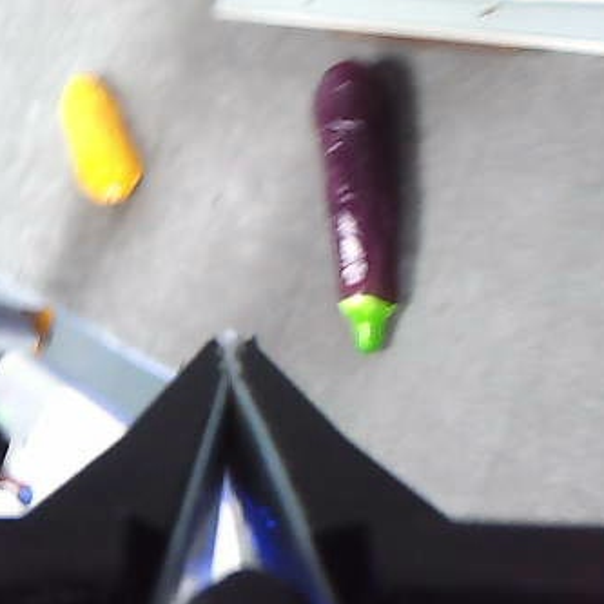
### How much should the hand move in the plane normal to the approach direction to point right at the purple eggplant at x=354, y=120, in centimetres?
The alignment correction needed for the purple eggplant at x=354, y=120 in the gripper's frame is 6.7 cm right and 5.3 cm down.

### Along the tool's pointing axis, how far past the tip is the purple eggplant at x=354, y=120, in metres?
0.330 m from the fingertips.

